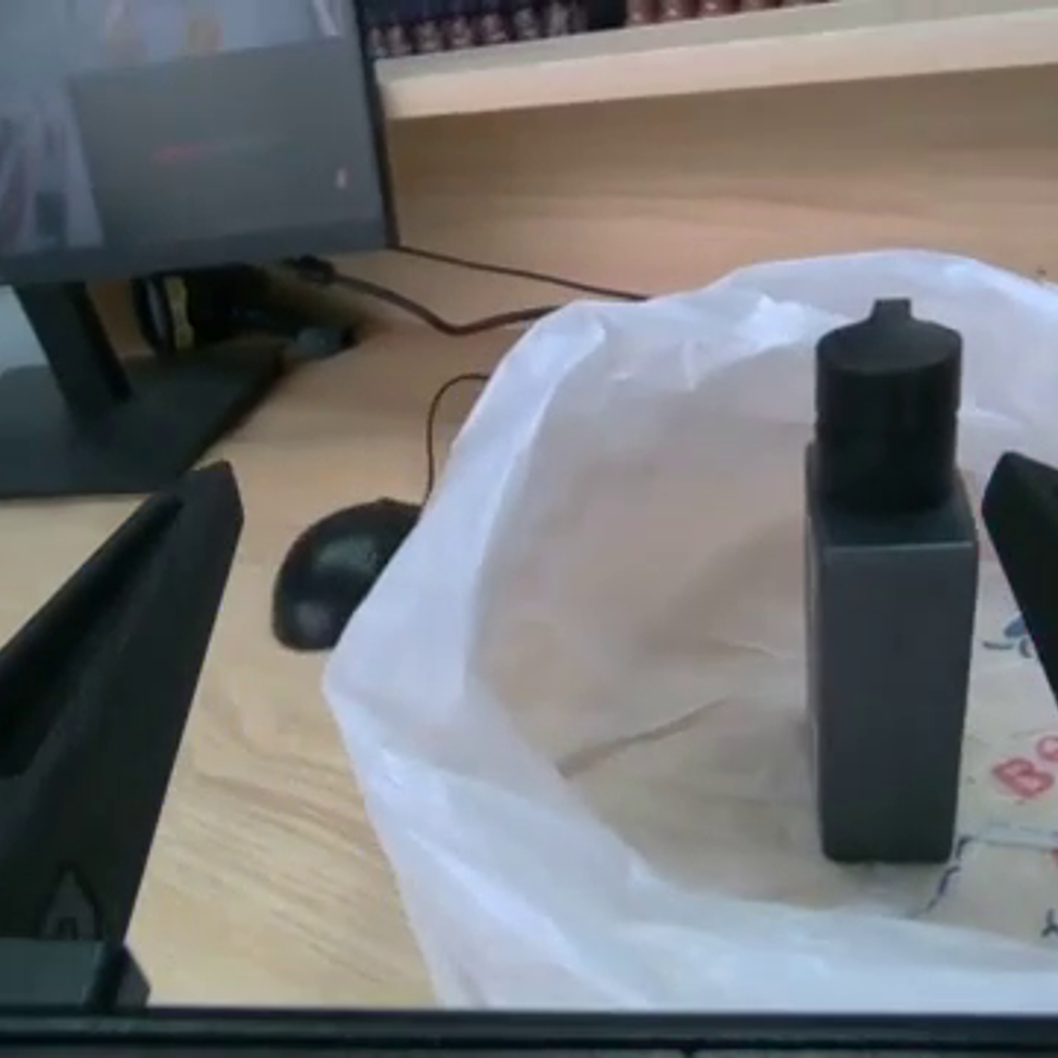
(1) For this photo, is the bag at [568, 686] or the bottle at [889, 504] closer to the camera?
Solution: bottle
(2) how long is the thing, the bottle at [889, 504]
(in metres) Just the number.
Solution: 0.146
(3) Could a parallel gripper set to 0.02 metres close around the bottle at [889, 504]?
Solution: No.
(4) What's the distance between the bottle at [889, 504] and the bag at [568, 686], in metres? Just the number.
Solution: 0.129
